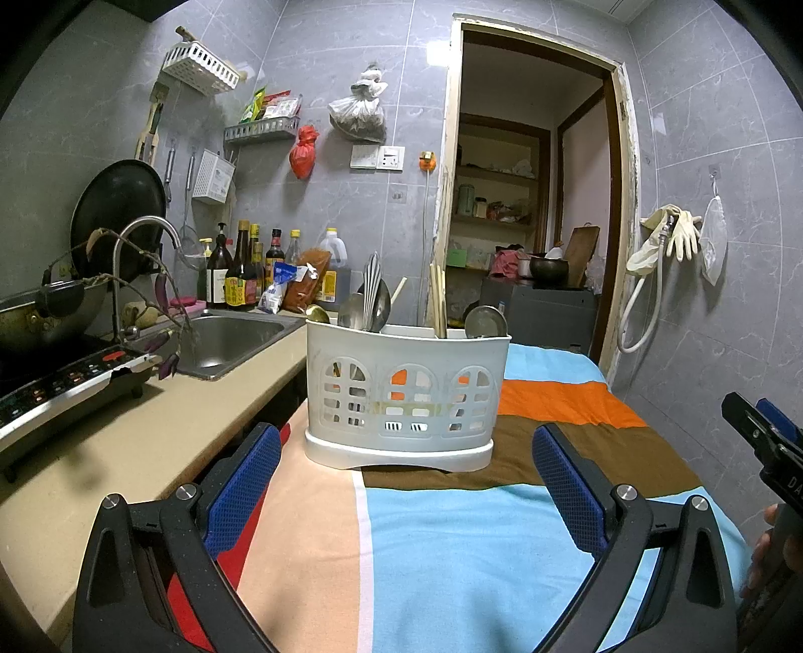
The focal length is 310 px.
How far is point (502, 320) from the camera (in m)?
0.283
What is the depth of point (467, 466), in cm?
27.0
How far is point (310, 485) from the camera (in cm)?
23.2
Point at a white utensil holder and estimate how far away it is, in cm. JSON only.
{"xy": [400, 395], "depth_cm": 25.1}
